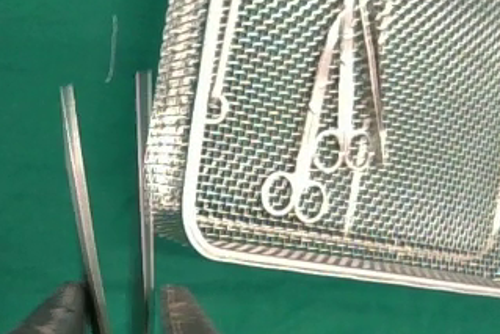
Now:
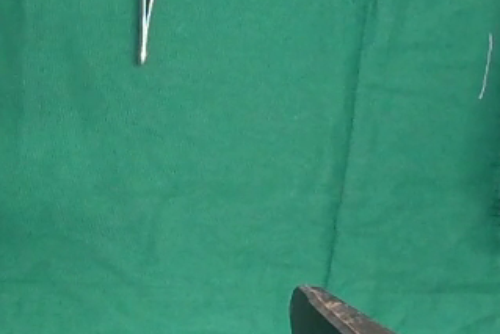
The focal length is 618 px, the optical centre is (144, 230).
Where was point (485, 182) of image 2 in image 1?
[122, 172]
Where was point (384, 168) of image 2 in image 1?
out of view
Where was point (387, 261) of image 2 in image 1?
[11, 256]
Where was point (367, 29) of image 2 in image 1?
out of view
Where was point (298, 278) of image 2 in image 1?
out of view
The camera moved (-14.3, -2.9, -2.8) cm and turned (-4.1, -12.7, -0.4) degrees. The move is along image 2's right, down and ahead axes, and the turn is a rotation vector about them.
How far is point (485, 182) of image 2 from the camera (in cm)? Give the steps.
Match in image 1: (122, 172)
Lens distortion: small
Without the rotation = (122, 172) rotated by (4.1, 12.7, 0.4) degrees = (261, 126)
Parallax in x = 261 - 485 = -224 px
Pixels from centre = 261 - 144 = 117 px
Depth = (focal length * move right - pixels from centre * move ahead) / parallax = (618 * (-14.3) - 117 * (-2.8)) / (-224) = (-8837.4 - (-327.6)) / (-224) = -8509.8 / (-224) = 38.0 cm
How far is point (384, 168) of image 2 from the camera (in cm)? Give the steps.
Match in image 1: out of view, so can't triangulate
Depth ~ 35.7 cm
